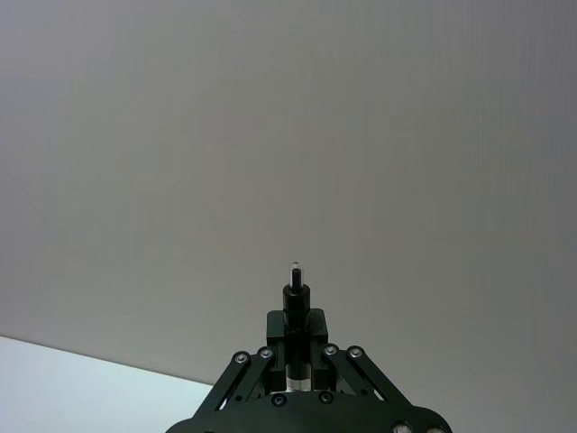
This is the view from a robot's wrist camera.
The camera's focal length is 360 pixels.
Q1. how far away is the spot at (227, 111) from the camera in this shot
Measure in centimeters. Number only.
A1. 28.1

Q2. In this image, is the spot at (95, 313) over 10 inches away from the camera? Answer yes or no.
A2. Yes

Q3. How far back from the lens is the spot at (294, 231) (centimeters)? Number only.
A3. 30.3

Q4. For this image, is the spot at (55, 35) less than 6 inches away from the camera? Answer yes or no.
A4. No

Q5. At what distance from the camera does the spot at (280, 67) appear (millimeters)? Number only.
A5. 249

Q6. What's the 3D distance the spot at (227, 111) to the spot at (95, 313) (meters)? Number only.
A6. 0.364

